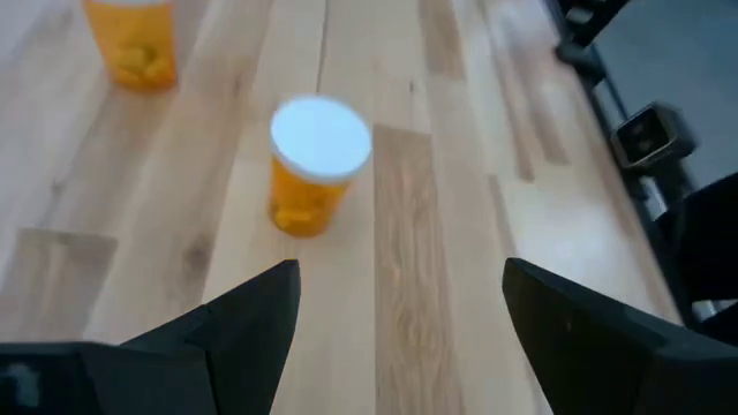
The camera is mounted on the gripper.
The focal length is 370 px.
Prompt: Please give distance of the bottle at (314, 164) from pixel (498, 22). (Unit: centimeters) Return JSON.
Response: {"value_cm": 36.1}

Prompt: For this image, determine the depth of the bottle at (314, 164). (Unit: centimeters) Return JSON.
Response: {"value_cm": 15.6}

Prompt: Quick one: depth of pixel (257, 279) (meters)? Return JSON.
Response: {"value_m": 0.090}

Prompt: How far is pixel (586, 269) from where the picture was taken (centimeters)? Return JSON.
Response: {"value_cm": 26.5}

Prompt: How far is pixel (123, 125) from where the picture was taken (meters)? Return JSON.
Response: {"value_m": 0.211}

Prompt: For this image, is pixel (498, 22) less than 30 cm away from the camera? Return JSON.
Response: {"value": false}

